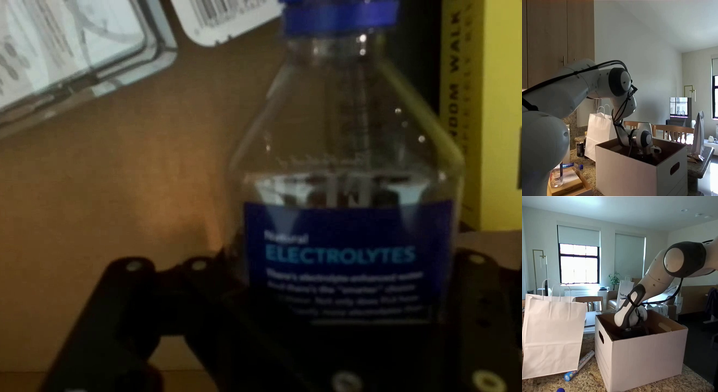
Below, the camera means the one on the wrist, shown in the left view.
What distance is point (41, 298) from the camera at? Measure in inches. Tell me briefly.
The z-distance from the camera to point (41, 298) is 7.7in.
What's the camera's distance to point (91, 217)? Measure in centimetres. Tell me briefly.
From the lens, point (91, 217) is about 18.0cm away.
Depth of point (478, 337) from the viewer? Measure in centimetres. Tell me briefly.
The depth of point (478, 337) is 8.3cm.
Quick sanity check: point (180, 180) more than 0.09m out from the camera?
yes
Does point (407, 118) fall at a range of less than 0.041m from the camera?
no
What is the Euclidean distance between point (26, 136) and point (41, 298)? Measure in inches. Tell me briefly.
The direct distance between point (26, 136) and point (41, 298) works out to 3.2in.
